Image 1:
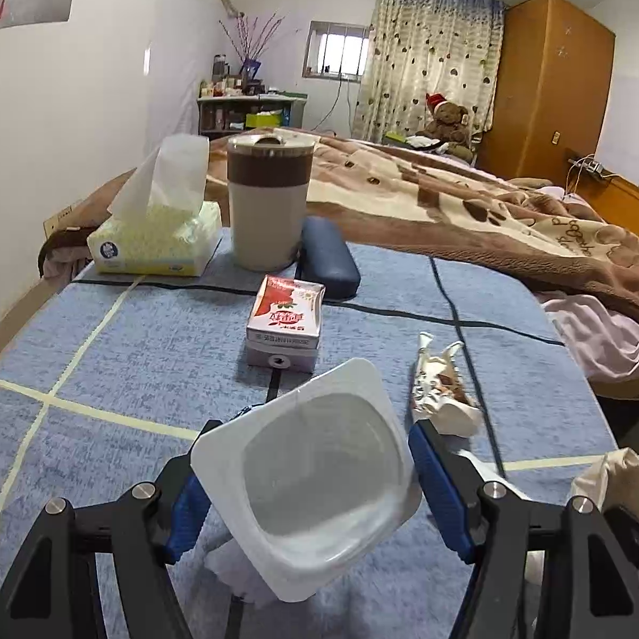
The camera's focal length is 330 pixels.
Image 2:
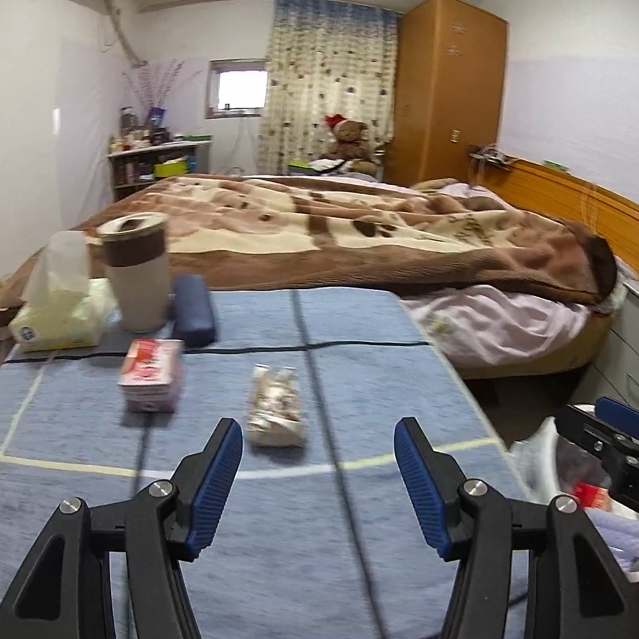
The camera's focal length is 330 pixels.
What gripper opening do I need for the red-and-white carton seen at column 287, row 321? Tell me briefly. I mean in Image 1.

5.0 cm, roughly.

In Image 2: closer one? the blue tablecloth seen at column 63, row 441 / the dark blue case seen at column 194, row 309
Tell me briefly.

Going with the blue tablecloth.

